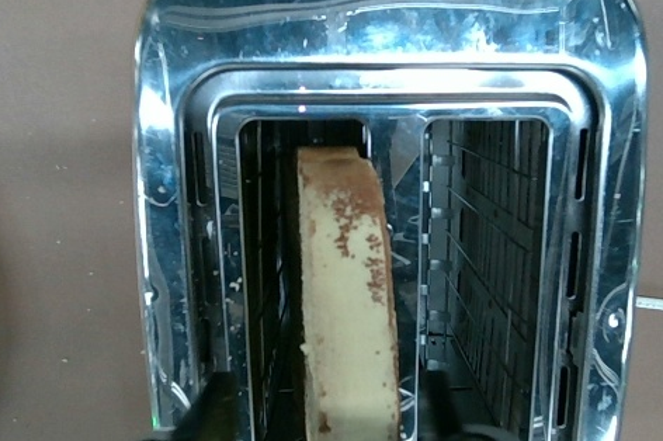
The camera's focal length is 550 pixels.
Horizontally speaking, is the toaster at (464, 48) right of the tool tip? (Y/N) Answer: Y
